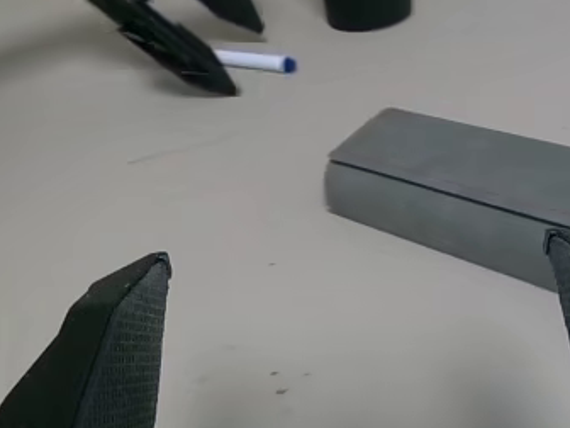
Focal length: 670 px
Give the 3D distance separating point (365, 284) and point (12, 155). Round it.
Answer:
I get 22 centimeters.
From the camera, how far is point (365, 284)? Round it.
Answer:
Its depth is about 24 centimeters.
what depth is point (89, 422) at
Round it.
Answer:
9 centimeters from the camera.
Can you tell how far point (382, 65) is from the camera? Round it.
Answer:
38 centimeters.
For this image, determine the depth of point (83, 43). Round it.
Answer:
Somewhere near 49 centimeters.
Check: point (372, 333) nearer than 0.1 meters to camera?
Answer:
No
